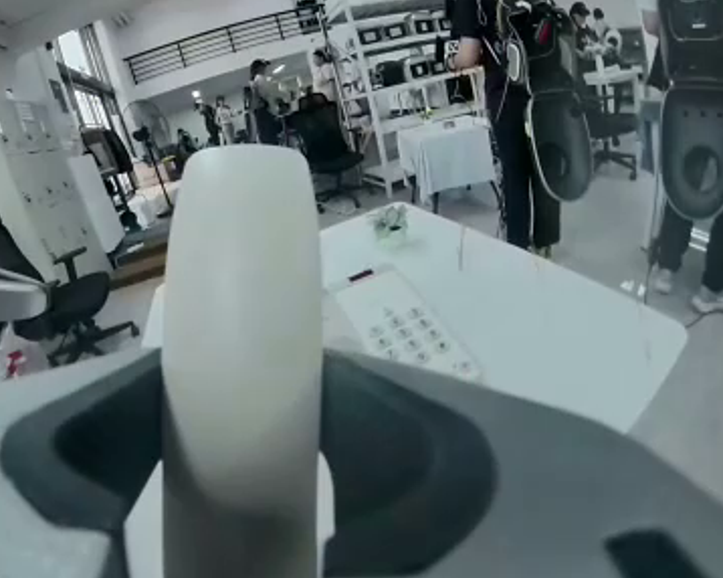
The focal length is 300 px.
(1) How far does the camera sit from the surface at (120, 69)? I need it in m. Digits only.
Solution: 2.81
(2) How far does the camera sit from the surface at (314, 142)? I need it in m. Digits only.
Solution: 2.79
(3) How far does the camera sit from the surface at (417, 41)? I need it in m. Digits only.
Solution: 2.47
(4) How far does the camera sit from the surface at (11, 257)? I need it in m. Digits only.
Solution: 0.99
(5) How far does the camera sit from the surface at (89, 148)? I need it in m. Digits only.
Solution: 2.57
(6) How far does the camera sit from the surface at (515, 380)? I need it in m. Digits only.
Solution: 0.37
